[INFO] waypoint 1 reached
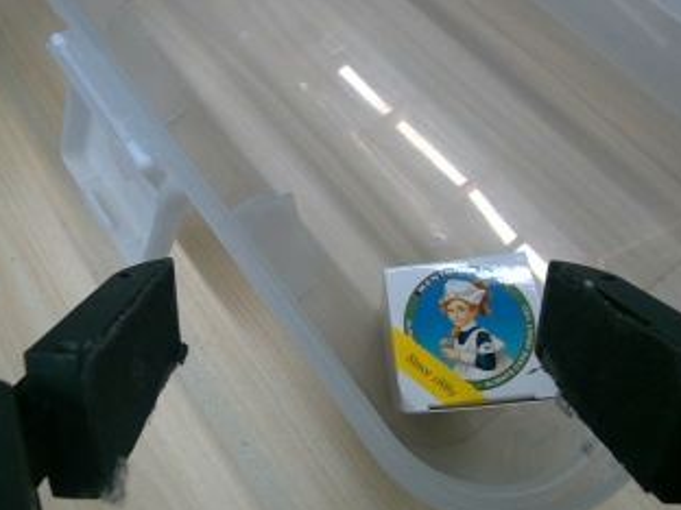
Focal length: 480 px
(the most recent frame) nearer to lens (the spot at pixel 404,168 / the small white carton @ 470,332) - the small white carton @ 470,332
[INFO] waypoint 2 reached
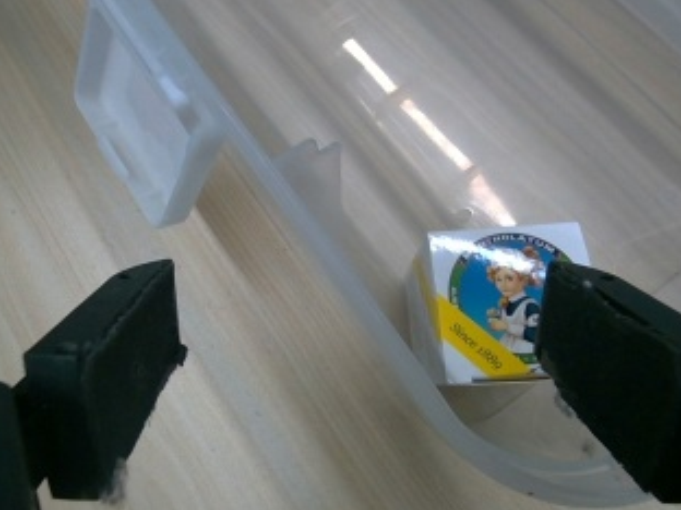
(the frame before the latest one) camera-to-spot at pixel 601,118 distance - 240 mm
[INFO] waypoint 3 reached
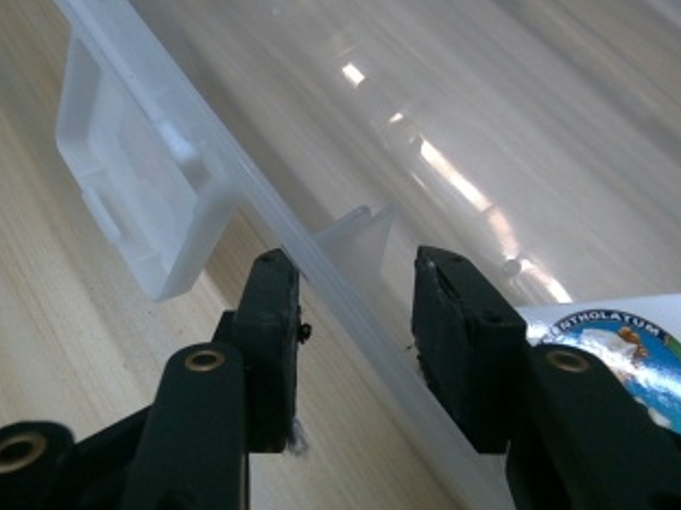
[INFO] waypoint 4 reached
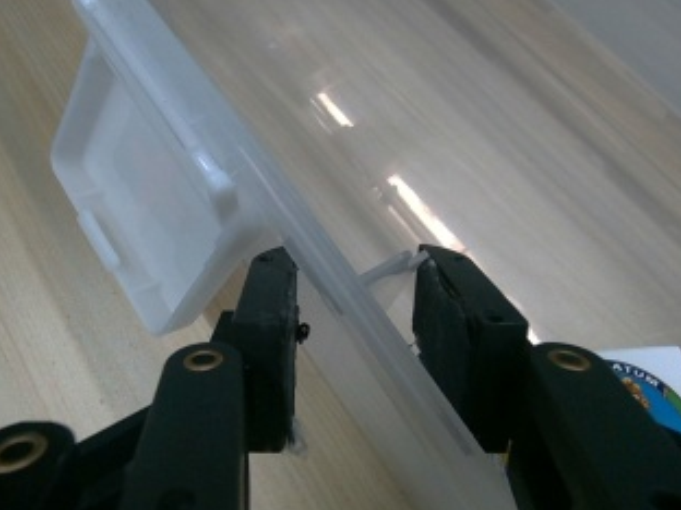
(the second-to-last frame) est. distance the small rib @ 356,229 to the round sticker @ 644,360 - 108 mm
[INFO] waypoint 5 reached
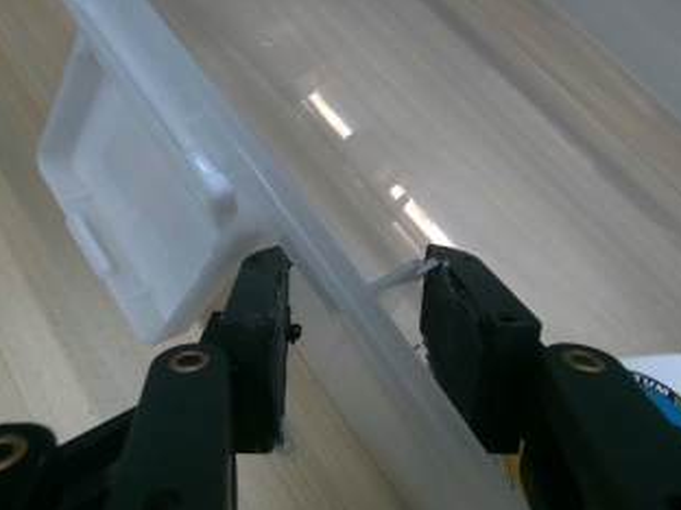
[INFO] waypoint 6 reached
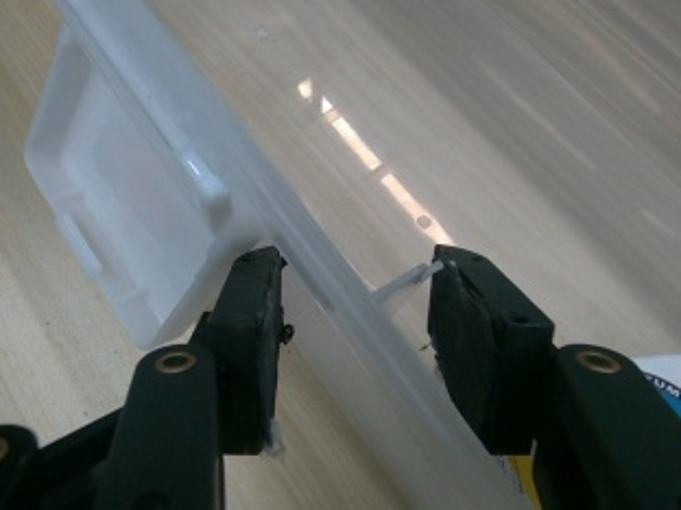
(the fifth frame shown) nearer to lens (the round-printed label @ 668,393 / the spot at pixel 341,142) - the round-printed label @ 668,393
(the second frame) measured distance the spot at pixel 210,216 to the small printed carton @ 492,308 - 133 mm
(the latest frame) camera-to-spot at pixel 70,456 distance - 61 mm
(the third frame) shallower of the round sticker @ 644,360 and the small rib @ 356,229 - the round sticker
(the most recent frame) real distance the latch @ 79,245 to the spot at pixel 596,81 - 236 mm
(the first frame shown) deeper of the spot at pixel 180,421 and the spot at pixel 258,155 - the spot at pixel 258,155
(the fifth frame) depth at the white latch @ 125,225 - 124 mm
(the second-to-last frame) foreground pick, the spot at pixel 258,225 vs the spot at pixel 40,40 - the spot at pixel 258,225
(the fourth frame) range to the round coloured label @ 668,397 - 98 mm
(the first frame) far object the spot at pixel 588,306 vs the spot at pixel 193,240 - the spot at pixel 193,240
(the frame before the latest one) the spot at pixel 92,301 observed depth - 169 mm
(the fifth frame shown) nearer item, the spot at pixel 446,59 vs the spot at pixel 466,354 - the spot at pixel 466,354
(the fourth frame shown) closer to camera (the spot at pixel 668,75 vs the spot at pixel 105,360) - the spot at pixel 105,360
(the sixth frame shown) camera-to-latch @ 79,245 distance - 116 mm
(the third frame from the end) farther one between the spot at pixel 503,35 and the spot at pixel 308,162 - the spot at pixel 503,35
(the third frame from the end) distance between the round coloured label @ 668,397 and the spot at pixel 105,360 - 166 mm
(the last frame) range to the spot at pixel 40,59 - 201 mm
